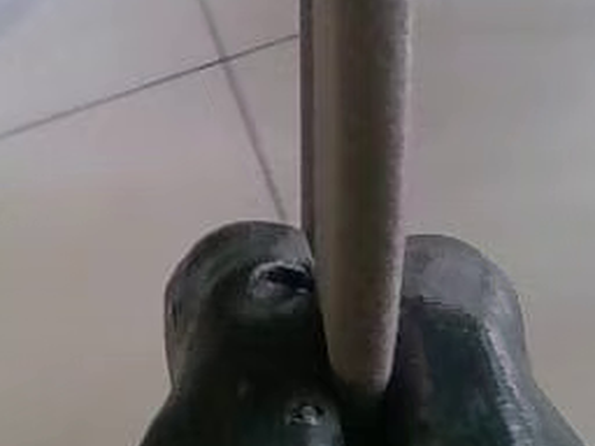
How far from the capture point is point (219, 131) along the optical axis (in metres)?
0.926

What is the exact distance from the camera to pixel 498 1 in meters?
0.966

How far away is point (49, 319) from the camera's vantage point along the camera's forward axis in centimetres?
85.0

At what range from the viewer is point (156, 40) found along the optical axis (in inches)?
39.06

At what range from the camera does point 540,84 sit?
91.2 centimetres

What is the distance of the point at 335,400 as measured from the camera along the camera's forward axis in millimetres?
67

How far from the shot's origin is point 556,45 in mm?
932

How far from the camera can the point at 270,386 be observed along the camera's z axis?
0.209 feet

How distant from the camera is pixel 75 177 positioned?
91.7 cm
